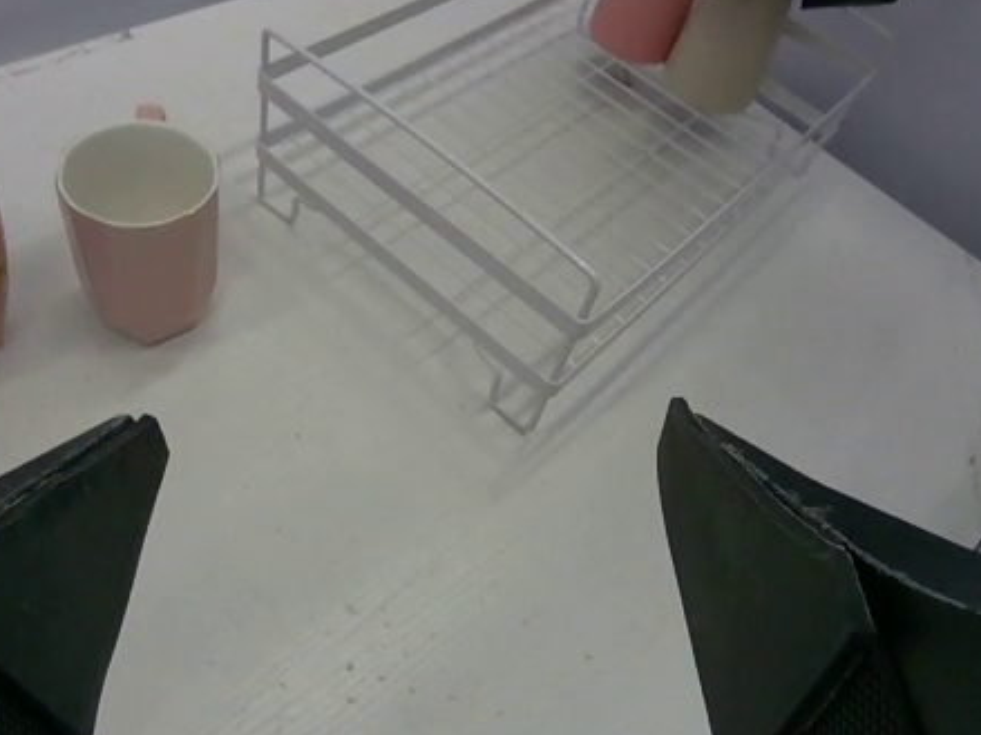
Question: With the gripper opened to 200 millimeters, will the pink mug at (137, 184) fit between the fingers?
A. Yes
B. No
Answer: A

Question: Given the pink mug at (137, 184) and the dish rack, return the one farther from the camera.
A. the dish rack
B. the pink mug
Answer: A

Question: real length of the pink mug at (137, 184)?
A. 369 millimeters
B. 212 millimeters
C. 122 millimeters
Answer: C

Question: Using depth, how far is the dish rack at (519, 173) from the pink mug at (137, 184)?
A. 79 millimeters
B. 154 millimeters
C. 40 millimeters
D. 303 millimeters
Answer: D

